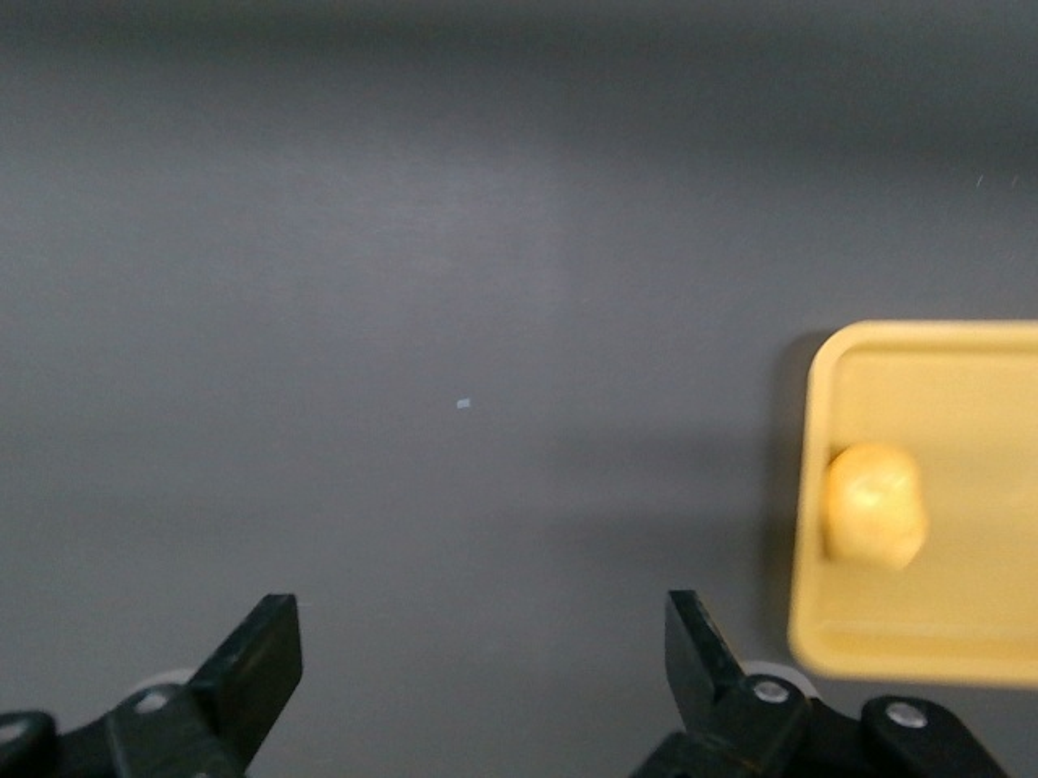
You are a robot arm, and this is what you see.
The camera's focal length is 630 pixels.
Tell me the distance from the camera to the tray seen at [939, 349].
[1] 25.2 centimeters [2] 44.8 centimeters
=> 2
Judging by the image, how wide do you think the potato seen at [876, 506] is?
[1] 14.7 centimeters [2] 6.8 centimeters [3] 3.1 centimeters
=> 2
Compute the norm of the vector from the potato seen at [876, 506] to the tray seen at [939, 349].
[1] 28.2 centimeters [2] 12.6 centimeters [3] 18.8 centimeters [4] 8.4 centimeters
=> 2
